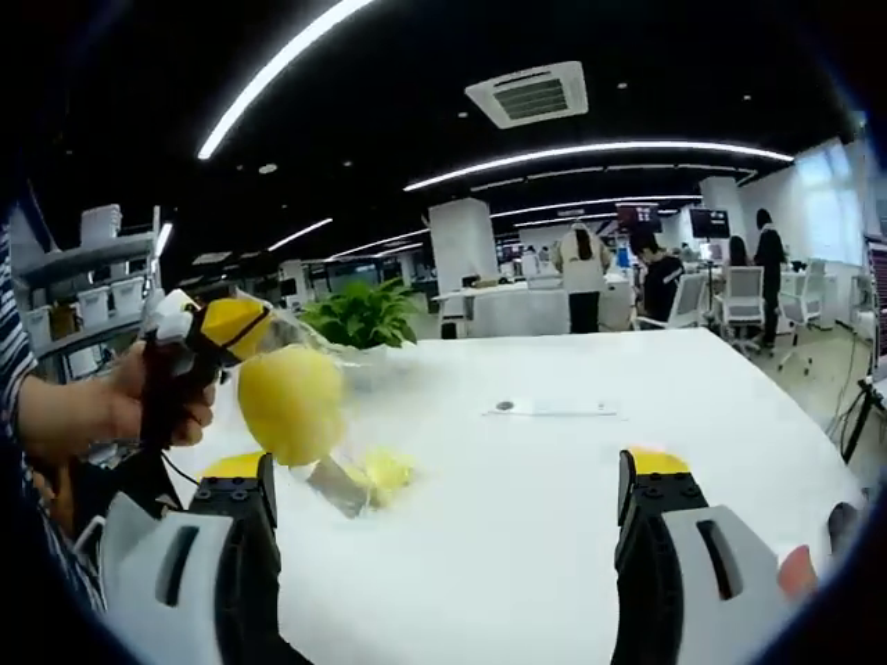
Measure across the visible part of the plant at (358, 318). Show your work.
Actual span: about 18.5 cm
Edge pixels: (357, 282), (360, 348)
Span in the image = sqrt((360 - 357)^2 + (348 - 282)^2) = 66 px
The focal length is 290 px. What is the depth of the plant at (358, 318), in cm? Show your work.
Distance = focal length * actual span / span in the image = 290 * 18.5 / 66 = 81.3 cm
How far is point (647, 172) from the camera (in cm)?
375.7
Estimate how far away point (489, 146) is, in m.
3.210
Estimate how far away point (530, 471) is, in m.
0.384
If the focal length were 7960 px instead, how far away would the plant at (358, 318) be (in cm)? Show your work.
Distance = focal length * actual span / span in the image = 7960 * 18.5 / 66 = 2231.2 cm
